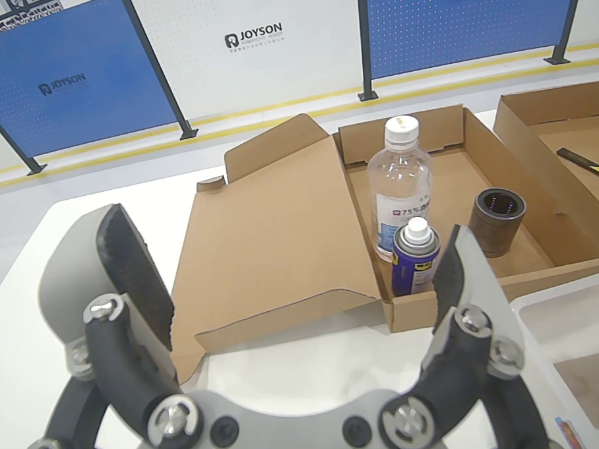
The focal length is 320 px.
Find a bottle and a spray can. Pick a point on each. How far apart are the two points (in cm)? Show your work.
Bottle: pixel (400, 169), depth: about 30.8 cm
Spray can: pixel (415, 242), depth: about 29.3 cm
Offset in the image plane: about 7.0 cm
Depth offset = 30.8 - 29.3 = 1.5 cm
Straight-line distance = sqrt(offset in the image plane^2 + depth offset^2) = sqrt(7.0^2 + 1.5^2) = 7.2 cm
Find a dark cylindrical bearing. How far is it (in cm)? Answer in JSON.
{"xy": [497, 208], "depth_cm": 35.8}
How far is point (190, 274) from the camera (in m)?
0.44
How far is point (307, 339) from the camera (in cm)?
35.3
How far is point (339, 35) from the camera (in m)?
2.17
